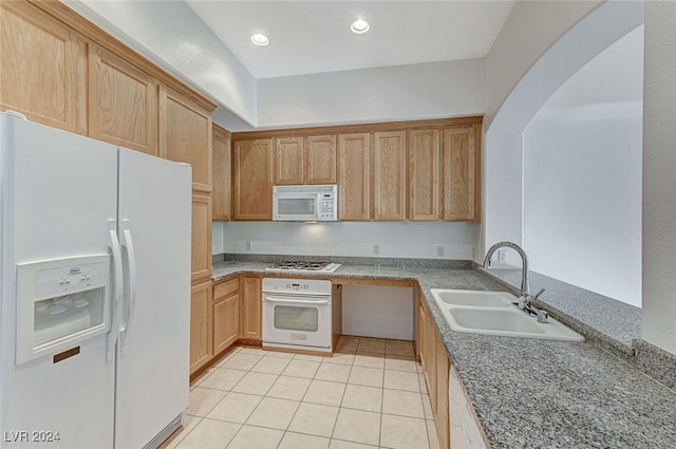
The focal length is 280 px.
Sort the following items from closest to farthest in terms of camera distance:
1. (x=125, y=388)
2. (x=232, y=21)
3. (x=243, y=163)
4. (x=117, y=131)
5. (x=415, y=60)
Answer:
(x=125, y=388)
(x=117, y=131)
(x=232, y=21)
(x=415, y=60)
(x=243, y=163)

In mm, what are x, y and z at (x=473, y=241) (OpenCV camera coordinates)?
(1536, 191, 3125)

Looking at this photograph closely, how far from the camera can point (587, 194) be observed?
3.09 meters

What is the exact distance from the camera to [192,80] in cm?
215

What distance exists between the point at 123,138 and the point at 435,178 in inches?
105

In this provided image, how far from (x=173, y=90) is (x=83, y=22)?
0.66 metres

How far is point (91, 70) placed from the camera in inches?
60.0

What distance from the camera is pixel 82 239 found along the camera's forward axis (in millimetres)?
1200

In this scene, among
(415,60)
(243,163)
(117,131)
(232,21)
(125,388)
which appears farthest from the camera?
(243,163)

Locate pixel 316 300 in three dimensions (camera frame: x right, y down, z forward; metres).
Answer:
(-0.22, 0.78, 2.83)

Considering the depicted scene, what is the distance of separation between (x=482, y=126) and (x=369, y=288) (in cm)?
217

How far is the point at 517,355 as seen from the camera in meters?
1.08

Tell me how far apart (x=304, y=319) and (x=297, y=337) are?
0.20 metres

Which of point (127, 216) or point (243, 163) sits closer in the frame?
point (127, 216)

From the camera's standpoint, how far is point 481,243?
2.85 m

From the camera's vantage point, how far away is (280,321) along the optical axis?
294 centimetres

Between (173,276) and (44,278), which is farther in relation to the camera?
(173,276)

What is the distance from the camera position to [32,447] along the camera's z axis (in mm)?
1018

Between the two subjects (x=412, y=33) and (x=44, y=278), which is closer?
(x=44, y=278)

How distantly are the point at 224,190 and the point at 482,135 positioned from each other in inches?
114

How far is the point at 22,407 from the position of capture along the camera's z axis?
993 mm

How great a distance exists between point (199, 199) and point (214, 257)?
1354mm

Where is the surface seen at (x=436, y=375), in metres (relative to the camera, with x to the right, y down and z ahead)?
(0.59, 0.91, 1.66)
